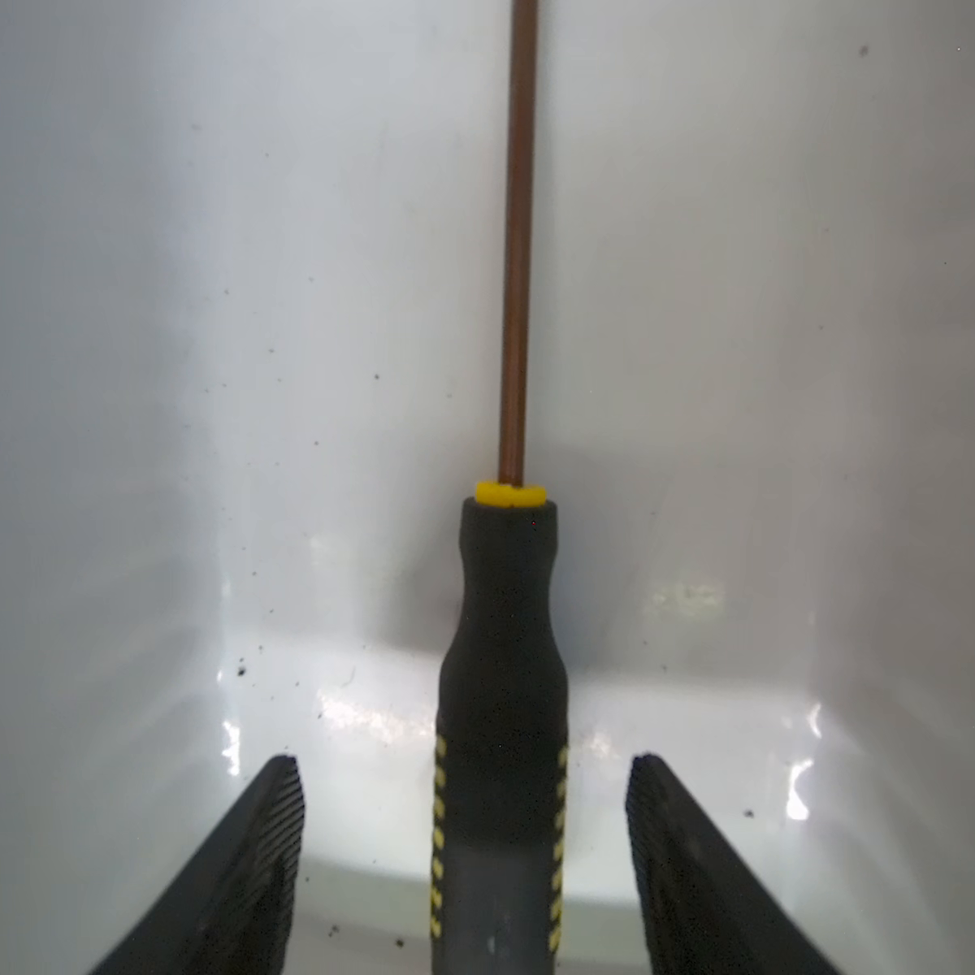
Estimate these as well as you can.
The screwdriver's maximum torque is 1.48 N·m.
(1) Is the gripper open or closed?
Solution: Open
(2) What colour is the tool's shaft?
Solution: Brown, coppery
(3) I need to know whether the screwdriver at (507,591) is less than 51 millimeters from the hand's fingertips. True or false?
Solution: True.
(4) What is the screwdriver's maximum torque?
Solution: 1.48 N·m
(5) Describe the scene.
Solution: A screwdriver with a dark handle, yellow markings and a brownish shaft lies on a glossy white surface that looks like the inside of a bin. Two dark, ridged gripper fingers are at the bottom, one on each side of the handle. Small dark specks are scattered over the surface.
